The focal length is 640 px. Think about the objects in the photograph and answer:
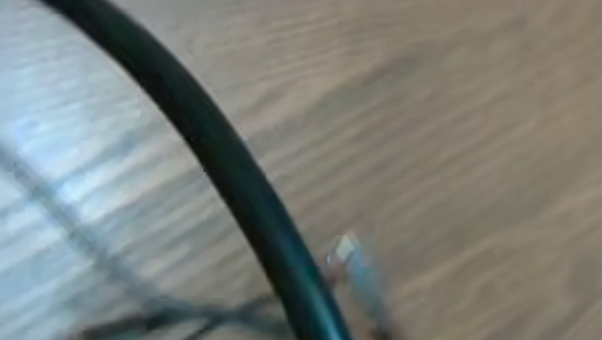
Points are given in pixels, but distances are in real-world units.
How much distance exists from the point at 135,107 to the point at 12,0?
0.058m

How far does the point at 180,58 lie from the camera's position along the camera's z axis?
0.303 meters

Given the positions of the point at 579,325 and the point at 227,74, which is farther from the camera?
the point at 579,325

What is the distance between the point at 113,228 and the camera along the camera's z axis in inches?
10.86

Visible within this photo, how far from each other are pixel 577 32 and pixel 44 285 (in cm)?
37.5

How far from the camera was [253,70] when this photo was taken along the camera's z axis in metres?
0.319

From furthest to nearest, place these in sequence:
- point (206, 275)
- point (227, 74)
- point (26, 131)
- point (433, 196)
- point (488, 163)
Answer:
1. point (488, 163)
2. point (433, 196)
3. point (227, 74)
4. point (206, 275)
5. point (26, 131)

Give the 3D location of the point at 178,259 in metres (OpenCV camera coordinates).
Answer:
(-0.052, 0.040, 0.286)

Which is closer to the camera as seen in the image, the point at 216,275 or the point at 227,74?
the point at 216,275

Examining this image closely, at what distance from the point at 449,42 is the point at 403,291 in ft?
0.496

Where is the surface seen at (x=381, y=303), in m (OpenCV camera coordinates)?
(0.043, 0.070, 0.331)

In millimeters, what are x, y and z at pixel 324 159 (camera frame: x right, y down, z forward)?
(13, -5, 329)

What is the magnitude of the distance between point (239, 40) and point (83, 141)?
0.287 ft

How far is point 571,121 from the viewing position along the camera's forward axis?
428 millimetres

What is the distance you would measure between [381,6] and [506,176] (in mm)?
127

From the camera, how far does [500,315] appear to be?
1.210 feet

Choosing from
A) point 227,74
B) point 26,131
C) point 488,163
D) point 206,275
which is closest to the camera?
point 26,131

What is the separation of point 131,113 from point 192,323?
9.3cm

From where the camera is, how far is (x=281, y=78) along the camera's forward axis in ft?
1.068

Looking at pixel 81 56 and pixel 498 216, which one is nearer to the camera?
pixel 81 56

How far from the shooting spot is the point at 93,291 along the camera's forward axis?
0.878 ft

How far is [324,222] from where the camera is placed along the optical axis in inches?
12.71

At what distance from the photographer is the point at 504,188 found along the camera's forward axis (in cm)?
38.6
